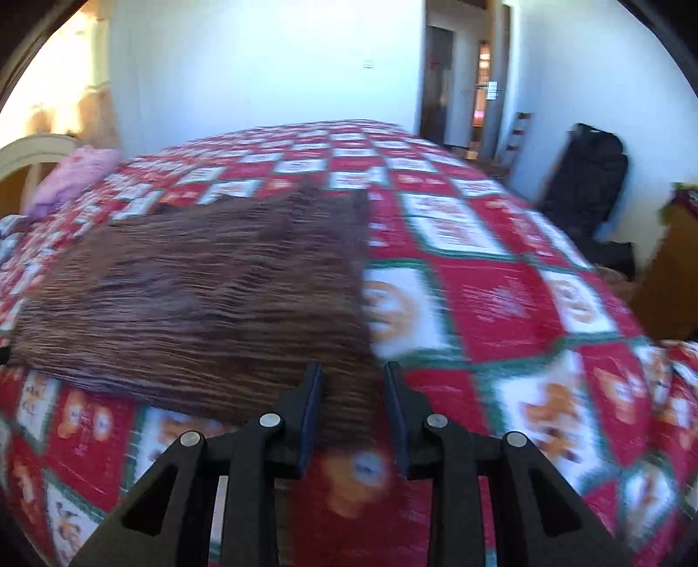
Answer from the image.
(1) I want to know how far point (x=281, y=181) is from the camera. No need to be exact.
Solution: 0.33 metres
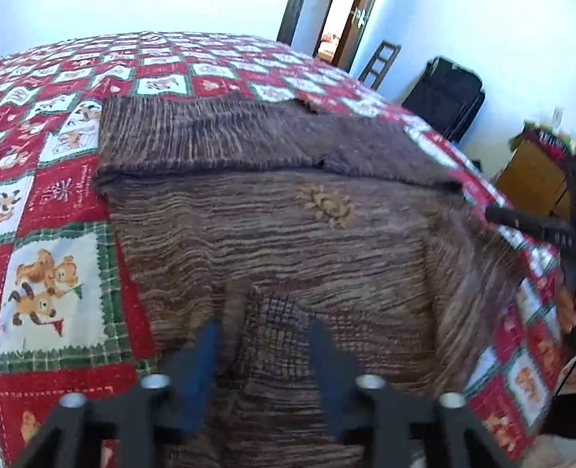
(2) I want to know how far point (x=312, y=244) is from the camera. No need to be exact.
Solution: 0.18 metres
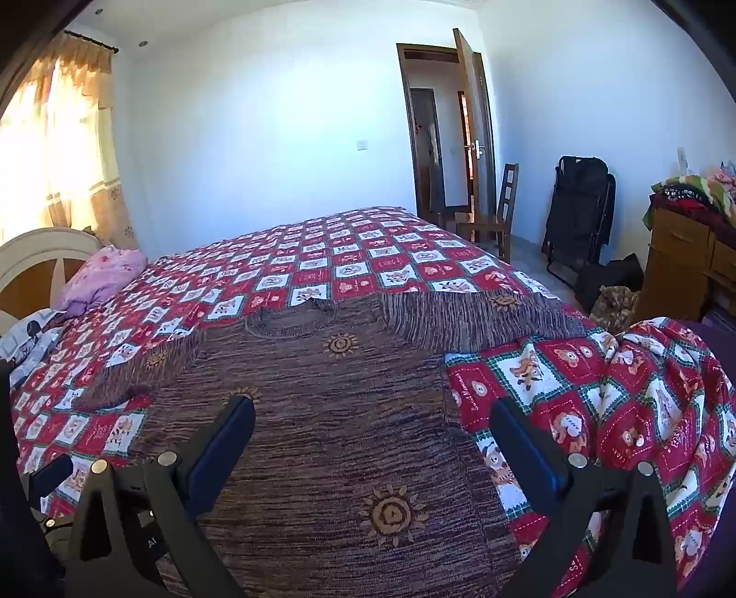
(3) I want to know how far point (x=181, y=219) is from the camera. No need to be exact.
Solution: 1.87 metres
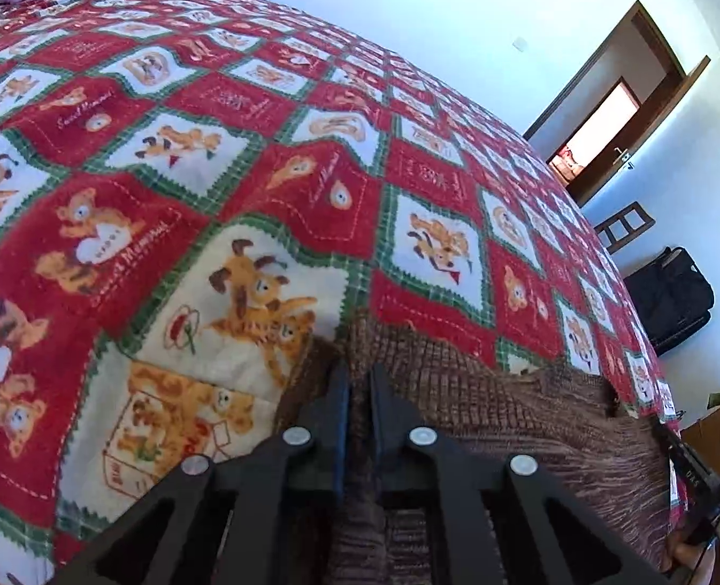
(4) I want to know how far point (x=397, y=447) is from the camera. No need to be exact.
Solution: 0.08 metres
